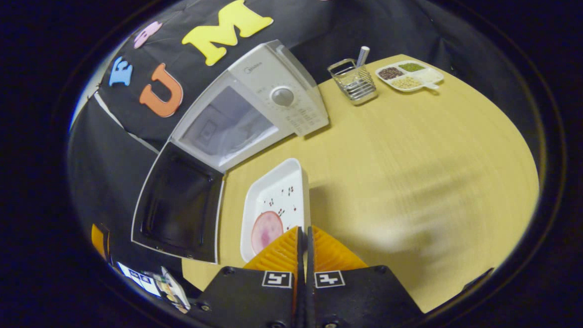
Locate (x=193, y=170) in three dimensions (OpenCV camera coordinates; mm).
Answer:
(-308, 20, 430)

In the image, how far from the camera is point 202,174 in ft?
1.49

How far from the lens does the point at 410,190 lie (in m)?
0.17

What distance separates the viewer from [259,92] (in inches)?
10.83

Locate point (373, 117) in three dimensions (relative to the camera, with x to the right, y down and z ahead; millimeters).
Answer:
(170, -112, 288)

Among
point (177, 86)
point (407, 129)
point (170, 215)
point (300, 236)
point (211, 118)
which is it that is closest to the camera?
point (300, 236)

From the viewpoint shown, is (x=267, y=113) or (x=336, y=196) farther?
(x=267, y=113)

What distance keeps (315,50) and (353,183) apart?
1.907 ft

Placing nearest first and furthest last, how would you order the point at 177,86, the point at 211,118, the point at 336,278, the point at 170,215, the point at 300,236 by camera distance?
the point at 336,278 < the point at 300,236 < the point at 170,215 < the point at 211,118 < the point at 177,86

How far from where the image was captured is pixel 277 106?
0.30 m

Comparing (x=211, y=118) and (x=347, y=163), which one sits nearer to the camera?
(x=347, y=163)

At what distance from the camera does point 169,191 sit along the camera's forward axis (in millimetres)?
333

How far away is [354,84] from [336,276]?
1.349 ft

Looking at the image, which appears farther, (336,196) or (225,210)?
(225,210)

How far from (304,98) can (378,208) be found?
0.26 metres

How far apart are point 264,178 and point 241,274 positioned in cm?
20.0

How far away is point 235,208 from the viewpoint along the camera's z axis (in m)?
0.40

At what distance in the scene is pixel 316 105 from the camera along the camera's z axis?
30.6 centimetres

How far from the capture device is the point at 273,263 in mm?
84

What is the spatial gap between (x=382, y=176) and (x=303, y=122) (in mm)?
210

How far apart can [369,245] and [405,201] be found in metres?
0.08

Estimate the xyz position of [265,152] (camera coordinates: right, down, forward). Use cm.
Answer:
(-7.8, -3.9, 46.3)

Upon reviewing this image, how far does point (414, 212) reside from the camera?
0.512ft
